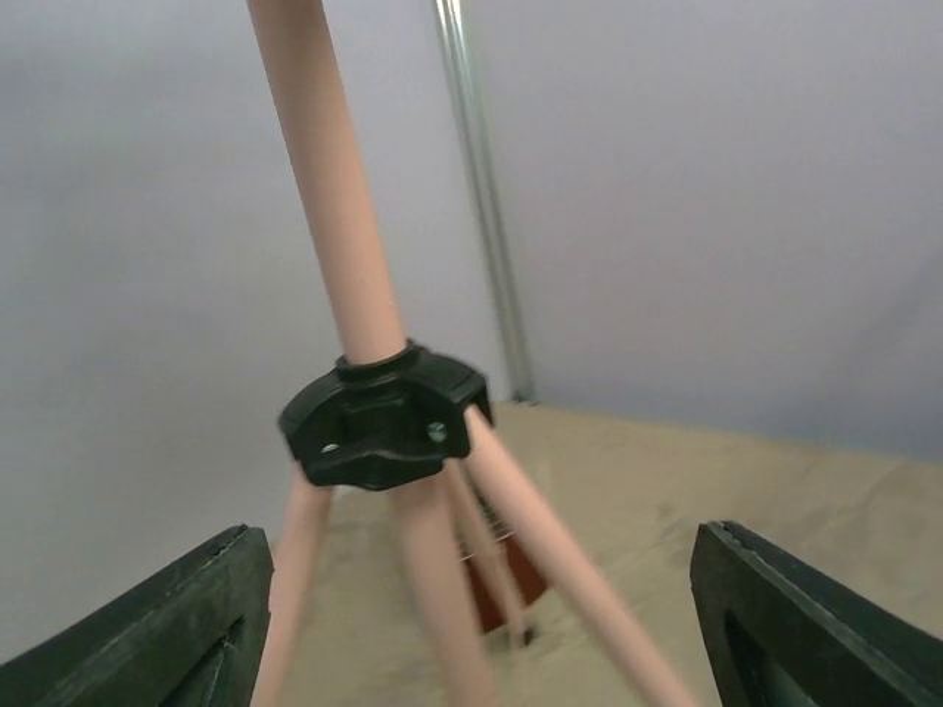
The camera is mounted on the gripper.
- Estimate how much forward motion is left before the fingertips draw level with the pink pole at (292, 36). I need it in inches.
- 3.6 inches
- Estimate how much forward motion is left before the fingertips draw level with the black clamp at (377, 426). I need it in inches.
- 2.5 inches
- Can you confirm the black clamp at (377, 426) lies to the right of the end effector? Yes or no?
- no
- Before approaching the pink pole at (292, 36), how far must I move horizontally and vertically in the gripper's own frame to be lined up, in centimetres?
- 4.7 centimetres to the left, 8.2 centimetres up
